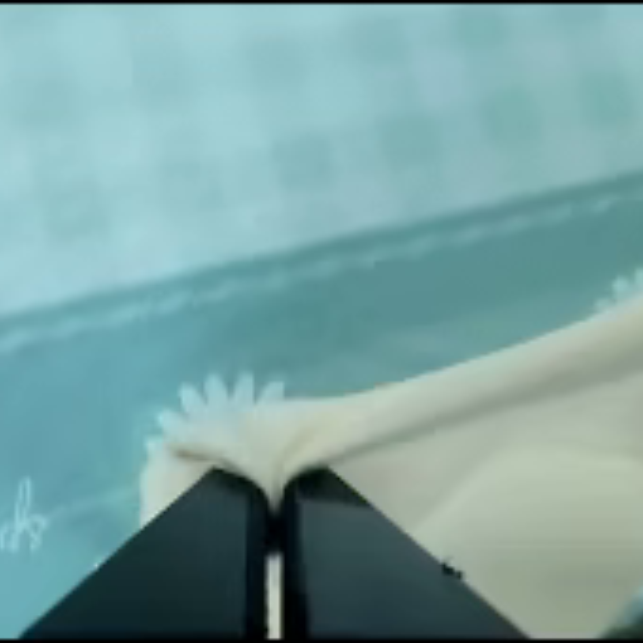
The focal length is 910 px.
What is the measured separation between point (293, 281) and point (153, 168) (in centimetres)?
11.6

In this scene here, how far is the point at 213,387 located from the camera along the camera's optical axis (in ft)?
1.874

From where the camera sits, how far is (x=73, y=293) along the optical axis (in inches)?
22.20

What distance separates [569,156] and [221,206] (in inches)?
9.66

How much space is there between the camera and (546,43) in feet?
2.135

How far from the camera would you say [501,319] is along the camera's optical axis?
0.613 metres

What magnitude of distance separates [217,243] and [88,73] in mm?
140

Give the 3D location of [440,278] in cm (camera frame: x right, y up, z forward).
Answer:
(7.9, 2.9, 61.0)

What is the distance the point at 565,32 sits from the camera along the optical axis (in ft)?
2.149

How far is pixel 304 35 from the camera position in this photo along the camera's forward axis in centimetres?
62.0

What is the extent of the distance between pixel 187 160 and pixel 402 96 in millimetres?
155

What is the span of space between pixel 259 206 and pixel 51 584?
27.0 cm

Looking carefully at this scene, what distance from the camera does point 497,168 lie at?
2.064ft

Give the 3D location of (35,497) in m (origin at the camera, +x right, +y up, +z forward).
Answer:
(-0.174, -0.107, 0.546)

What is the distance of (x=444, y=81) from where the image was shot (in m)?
0.632

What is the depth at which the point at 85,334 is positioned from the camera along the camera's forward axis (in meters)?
0.561

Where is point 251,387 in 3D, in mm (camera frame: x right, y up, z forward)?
(-44, -42, 576)

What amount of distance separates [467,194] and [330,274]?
11.1cm
